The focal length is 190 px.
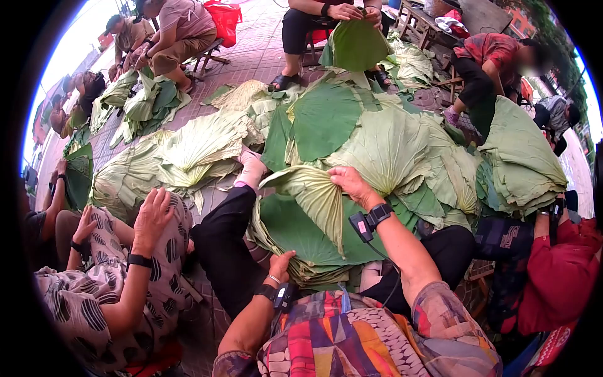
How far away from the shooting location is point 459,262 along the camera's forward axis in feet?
0.94

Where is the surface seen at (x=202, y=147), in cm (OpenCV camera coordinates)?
(-51.8, -18.5, 76.0)

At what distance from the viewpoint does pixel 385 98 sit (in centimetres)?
83.5

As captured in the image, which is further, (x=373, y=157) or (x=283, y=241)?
(x=373, y=157)

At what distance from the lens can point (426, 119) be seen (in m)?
0.77

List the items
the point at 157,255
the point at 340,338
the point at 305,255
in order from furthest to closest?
the point at 305,255 → the point at 157,255 → the point at 340,338

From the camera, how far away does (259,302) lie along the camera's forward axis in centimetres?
35.1

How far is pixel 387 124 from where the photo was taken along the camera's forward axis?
70.6cm

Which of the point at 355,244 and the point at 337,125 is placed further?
the point at 337,125

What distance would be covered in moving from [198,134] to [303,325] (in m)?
0.92

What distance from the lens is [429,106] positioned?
98.5 cm

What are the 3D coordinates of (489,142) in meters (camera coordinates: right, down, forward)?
(0.544, -0.139, 0.402)

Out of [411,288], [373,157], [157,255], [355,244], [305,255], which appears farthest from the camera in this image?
[373,157]

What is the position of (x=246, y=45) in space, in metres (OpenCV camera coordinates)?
(-0.572, -1.186, 1.206)

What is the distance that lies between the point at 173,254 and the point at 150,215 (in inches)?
5.43

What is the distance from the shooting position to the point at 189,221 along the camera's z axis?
0.53 metres

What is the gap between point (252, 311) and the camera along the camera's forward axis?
323mm

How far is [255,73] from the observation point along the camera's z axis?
1.05 metres

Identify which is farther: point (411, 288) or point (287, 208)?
point (287, 208)

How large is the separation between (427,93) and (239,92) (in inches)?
47.83

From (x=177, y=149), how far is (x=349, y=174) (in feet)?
2.83

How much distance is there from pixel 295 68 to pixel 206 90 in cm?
59.9

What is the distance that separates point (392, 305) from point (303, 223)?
428mm
